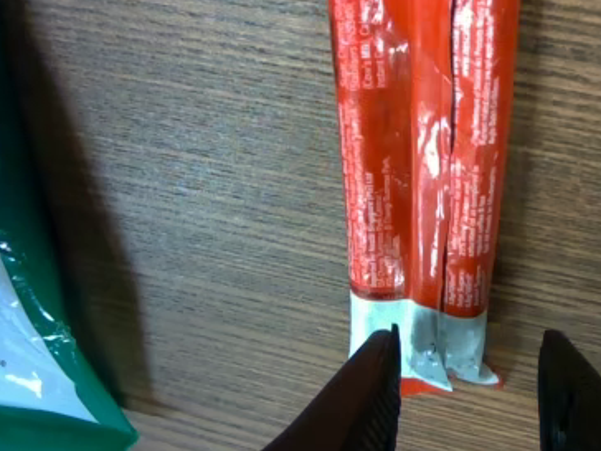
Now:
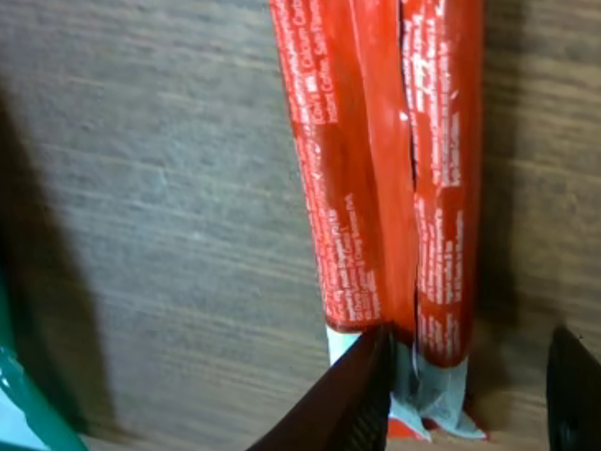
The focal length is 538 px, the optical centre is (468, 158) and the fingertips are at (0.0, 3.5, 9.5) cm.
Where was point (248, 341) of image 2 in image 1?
[280, 315]
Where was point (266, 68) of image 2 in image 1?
[306, 67]
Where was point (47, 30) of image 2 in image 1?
[106, 34]
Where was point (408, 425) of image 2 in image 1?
[429, 382]
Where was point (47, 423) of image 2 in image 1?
[94, 396]
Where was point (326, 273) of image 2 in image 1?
[354, 236]
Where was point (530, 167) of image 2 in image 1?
[539, 153]
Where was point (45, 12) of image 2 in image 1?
[106, 18]
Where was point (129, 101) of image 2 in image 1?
[178, 97]
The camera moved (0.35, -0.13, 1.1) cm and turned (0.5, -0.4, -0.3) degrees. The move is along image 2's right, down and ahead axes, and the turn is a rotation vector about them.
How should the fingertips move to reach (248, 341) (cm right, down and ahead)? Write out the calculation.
Match in image 1: (280, 315)
Lens distortion: small
Without the rotation = (280, 315) rotated by (-0.5, 0.4, 0.3) degrees = (283, 319)
Disparity in x = 283 − 248 = 35 px
Pixels from centre = 283 − 468 = -185 px
Depth = (focal length × move right − pixels from centre × move ahead) ÷ disparity = (538 × 0.35 − (-185) × 1.1) ÷ 35 = (188.3 − (-203.5)) ÷ 35 = 391.8 ÷ 35 = 11.2 cm
Right of the camera = (x − centre x) × depth ÷ focal length = (248 − 468) × 11.2 ÷ 538 = -4.6 cm
Down from the camera = (y − centre y) × depth ÷ focal length = (341 − 158) × 11.2 ÷ 538 = 3.8 cm
Offset = (right, down, depth) − fingertips = (-4.6, 3.8, 11.2) − (0.0, 3.5, 9.5) = (-4.6, 0.3, 1.7) cm
Would closing now pinch that exact spot? maybe
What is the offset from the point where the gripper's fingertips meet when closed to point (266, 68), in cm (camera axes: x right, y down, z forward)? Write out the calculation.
Match in image 1: (306, 67)
Lens distortion: small
Without the rotation = (306, 67) rotated by (-0.5, 0.4, 0.3) degrees = (311, 71)
Disparity in x = 311 − 266 = 45 px
Pixels from centre = 311 − 468 = -157 px
Depth = (focal length × move right − pixels from centre × move ahead) ÷ disparity = (538 × 0.35 − (-157) × 1.1) ÷ 45 = (188.3 − (-172.7)) ÷ 45 = 361 ÷ 45 = 8.0 cm
Right of the camera = (x − centre x) × depth ÷ focal length = (266 − 468) × 8.0 ÷ 538 = -3.0 cm
Down from the camera = (y − centre y) × depth ÷ focal length = (68 − 158) × 8.0 ÷ 538 = -1.3 cm
Offset = (right, down, depth) − fingertips = (-3.0, -1.3, 8.0) − (0.0, 3.5, 9.5) = (-3.0, -4.8, -1.5) cm
Would closing now pinch that exact spot? no
